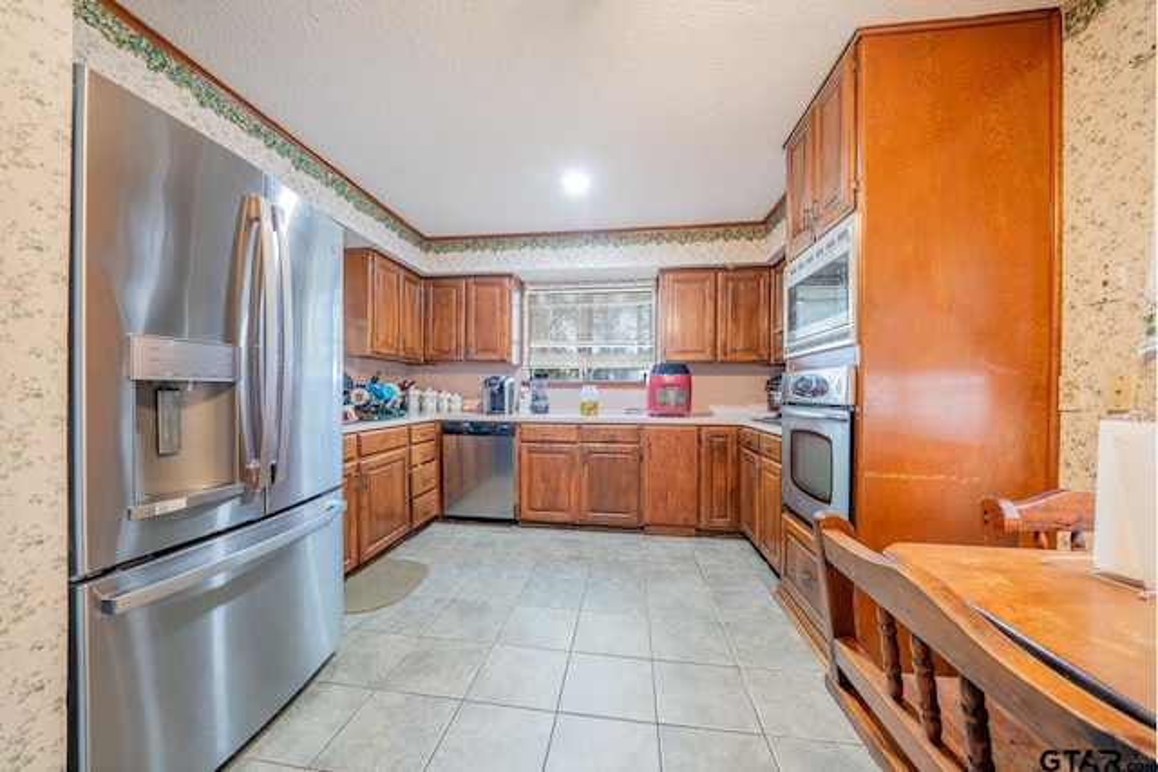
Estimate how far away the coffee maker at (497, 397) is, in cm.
361.2
